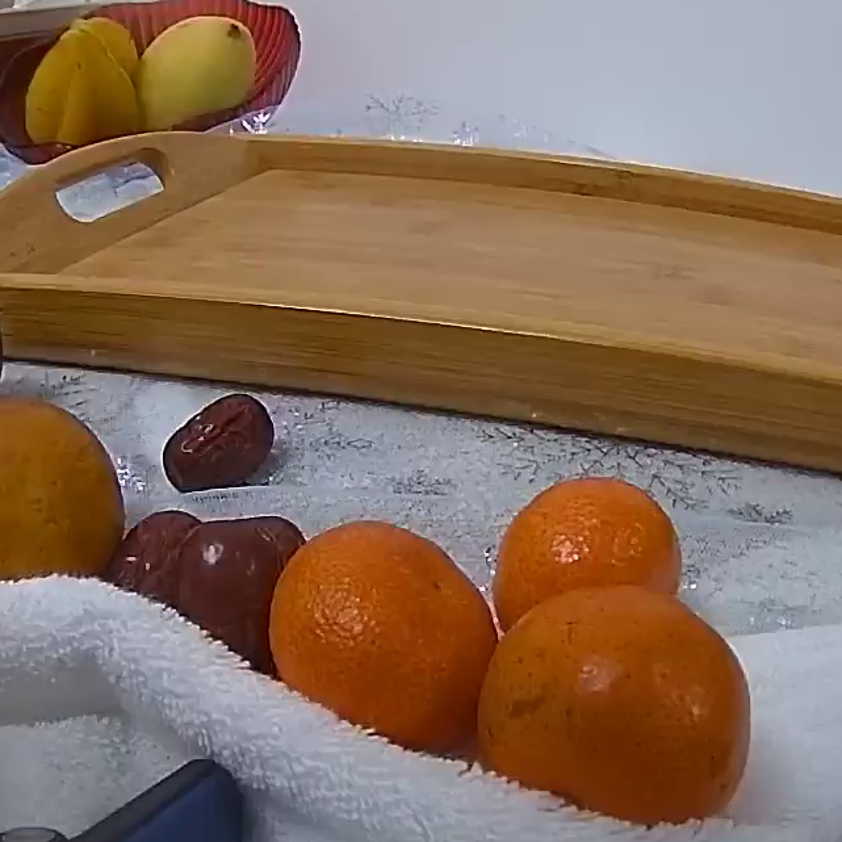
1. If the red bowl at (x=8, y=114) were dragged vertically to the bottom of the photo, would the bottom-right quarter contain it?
no
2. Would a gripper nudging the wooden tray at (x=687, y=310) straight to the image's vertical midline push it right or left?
left
